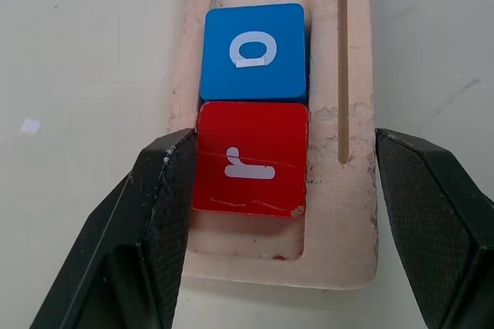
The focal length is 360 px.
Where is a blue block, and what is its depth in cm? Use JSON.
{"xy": [254, 44], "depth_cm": 11.4}
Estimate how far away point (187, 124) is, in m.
0.111
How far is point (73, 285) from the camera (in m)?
0.056
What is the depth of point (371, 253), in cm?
9.0
